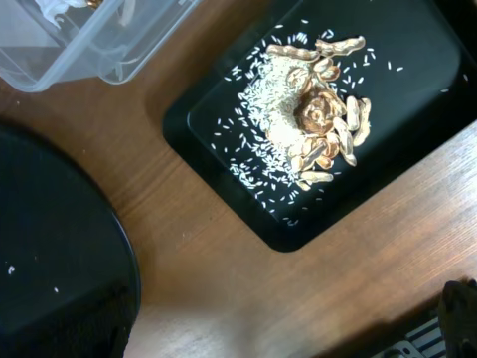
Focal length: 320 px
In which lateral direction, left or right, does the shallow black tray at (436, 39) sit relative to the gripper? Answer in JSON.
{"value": "right"}
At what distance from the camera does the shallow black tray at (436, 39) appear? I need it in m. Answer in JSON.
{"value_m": 0.287}
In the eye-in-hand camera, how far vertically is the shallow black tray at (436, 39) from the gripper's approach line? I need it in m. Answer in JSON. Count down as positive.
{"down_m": -0.065}
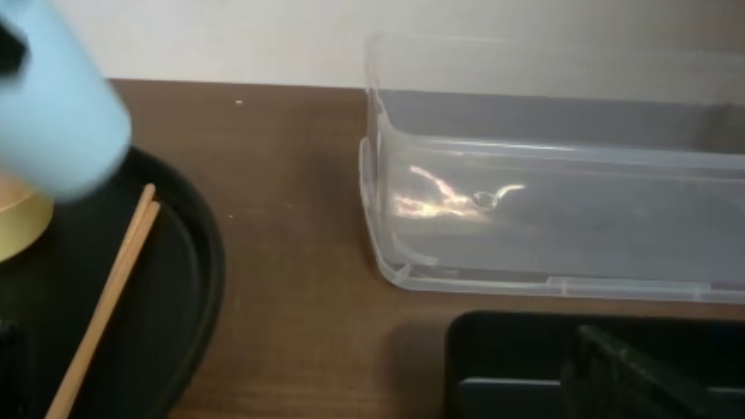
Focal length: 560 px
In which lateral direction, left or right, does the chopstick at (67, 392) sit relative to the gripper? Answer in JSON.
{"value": "left"}
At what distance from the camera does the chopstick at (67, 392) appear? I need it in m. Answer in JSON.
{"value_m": 0.254}
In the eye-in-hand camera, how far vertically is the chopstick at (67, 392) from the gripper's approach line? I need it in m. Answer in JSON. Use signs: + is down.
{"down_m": 0.136}
